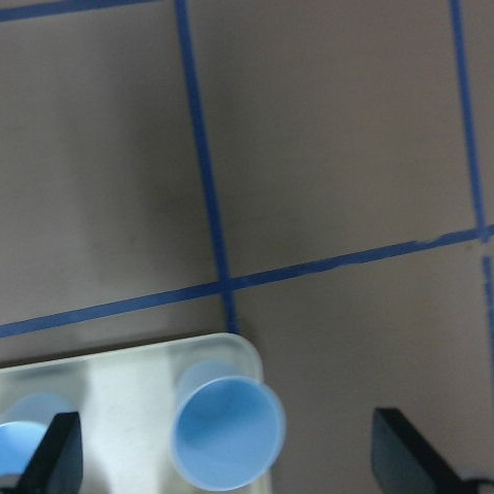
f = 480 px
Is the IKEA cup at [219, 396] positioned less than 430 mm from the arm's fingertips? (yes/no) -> yes
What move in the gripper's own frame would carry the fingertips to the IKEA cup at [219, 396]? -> 13 mm to the right, 80 mm down and 204 mm forward
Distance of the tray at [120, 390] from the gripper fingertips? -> approx 251 mm
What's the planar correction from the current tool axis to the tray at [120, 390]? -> 67 mm to the left and 85 mm down
